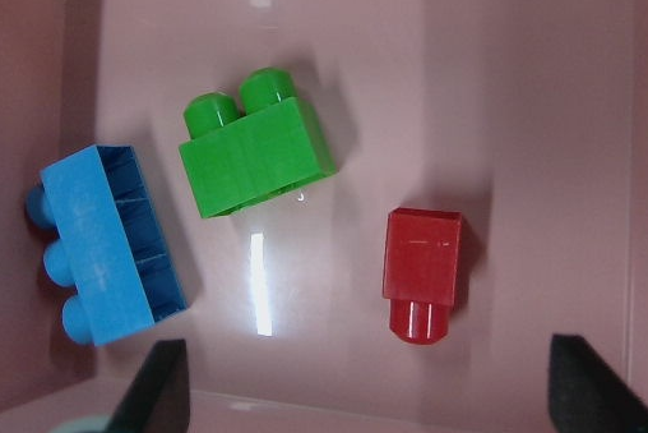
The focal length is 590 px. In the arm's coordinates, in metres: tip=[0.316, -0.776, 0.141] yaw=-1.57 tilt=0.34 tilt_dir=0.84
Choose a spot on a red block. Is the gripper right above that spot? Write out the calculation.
Red block: at (422, 238)
Going straight down, the gripper lands at: (410, 294)
Error right in the picture: about 0.007 m
Error up in the picture: about 0.024 m
Picture right, in the arm's axes = (cos(yaw), sin(yaw)) = (cos(-1.57), sin(-1.57)) = (0.001, -1.000)
Picture up, in the arm's axes = (-sin(yaw), cos(yaw)) = (1.000, 0.001)
Move = error right * picture right + error up * picture up = 0.007 * (0.001, -1.000) + 0.024 * (1.000, 0.001) = (0.024, -0.007) m
Goal = tip + move = (0.316, -0.776) + (0.024, -0.007) = (0.340, -0.783) m
Length of the move = sqrt(0.024^2 + (-0.007)^2) = 0.025 m
Lined up (within 0.02 m)? 0.025 >= 0.02, so no
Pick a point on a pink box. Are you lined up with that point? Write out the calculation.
Pink box: at (493, 14)
Going straight down, the gripper lands at: (410, 294)
Error right in the picture: about 0.041 m
Error up in the picture: about 0.128 m
Picture right, in the arm's axes = (cos(yaw), sin(yaw)) = (cos(-1.57), sin(-1.57)) = (0.001, -1.000)
Picture up, in the arm's axes = (-sin(yaw), cos(yaw)) = (1.000, 0.001)
Move = error right * picture right + error up * picture up = 0.041 * (0.001, -1.000) + 0.128 * (1.000, 0.001) = (0.128, -0.041) m
Goal = tip + move = (0.316, -0.776) + (0.128, -0.041) = (0.444, -0.817) m
Length of the move = sqrt(0.128^2 + (-0.041)^2) = 0.134 m
Lined up (within 0.02 m)? 0.134 >= 0.02, so no
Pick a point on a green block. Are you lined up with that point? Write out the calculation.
Green block: at (255, 156)
Going straight down, the gripper lands at: (410, 294)
Error right in the picture: about -0.069 m
Error up in the picture: about 0.062 m
Picture right, in the arm's axes = (cos(yaw), sin(yaw)) = (cos(-1.57), sin(-1.57)) = (0.001, -1.000)
Picture up, in the arm's axes = (-sin(yaw), cos(yaw)) = (1.000, 0.001)
Move = error right * picture right + error up * picture up = -0.069 * (0.001, -1.000) + 0.062 * (1.000, 0.001) = (0.062, 0.069) m
Goal = tip + move = (0.316, -0.776) + (0.062, 0.069) = (0.378, -0.707) m
Length of the move = sqrt(0.062^2 + 0.069^2) = 0.093 m
Lined up (within 0.02 m)? 0.093 >= 0.02, so no
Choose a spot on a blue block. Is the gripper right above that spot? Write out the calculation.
Blue block: at (110, 252)
Going straight down, the gripper lands at: (410, 294)
Error right in the picture: about -0.148 m
Error up in the picture: about 0.018 m
Picture right, in the arm's axes = (cos(yaw), sin(yaw)) = (cos(-1.57), sin(-1.57)) = (0.001, -1.000)
Picture up, in the arm's axes = (-sin(yaw), cos(yaw)) = (1.000, 0.001)
Move = error right * picture right + error up * picture up = -0.148 * (0.001, -1.000) + 0.018 * (1.000, 0.001) = (0.018, 0.148) m
Goal = tip + move = (0.316, -0.776) + (0.018, 0.148) = (0.334, -0.628) m
Length of the move = sqrt(0.018^2 + 0.148^2) = 0.149 m
Lined up (within 0.02 m)? 0.149 >= 0.02, so no
